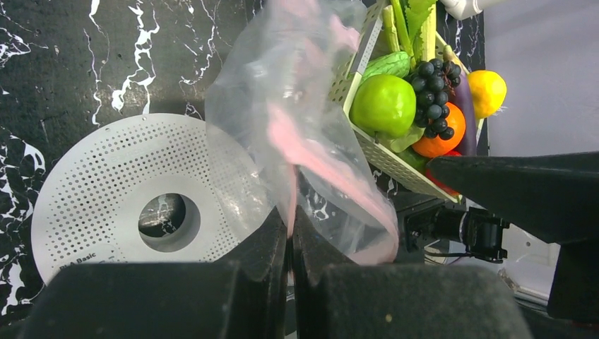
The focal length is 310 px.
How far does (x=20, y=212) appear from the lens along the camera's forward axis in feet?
0.89

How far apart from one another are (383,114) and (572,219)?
0.749 feet

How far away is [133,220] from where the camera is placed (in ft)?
0.86

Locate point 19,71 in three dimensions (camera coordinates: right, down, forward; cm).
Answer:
(-24.1, -8.9, 26.5)

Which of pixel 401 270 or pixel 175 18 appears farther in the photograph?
pixel 175 18

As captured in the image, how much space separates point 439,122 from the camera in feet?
1.22

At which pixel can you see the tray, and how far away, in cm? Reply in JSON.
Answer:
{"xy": [395, 165], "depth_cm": 44.3}

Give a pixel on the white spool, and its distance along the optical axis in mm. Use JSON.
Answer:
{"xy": [105, 183], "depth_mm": 248}

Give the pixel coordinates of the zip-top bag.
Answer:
(283, 106)

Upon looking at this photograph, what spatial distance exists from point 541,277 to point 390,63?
0.68 metres

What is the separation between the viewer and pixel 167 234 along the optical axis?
1.013 feet

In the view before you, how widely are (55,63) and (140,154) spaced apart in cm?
12.4

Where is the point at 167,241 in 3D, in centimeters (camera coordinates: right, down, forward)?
(-12.4, 6.7, 29.8)

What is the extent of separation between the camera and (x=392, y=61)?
40.0 cm

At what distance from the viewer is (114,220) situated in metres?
0.25

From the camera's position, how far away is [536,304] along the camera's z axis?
73.7cm

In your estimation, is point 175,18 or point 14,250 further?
point 175,18

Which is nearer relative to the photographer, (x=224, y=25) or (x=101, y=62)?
(x=101, y=62)

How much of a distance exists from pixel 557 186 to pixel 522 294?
2.765 ft

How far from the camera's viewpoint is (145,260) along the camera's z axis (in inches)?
10.57
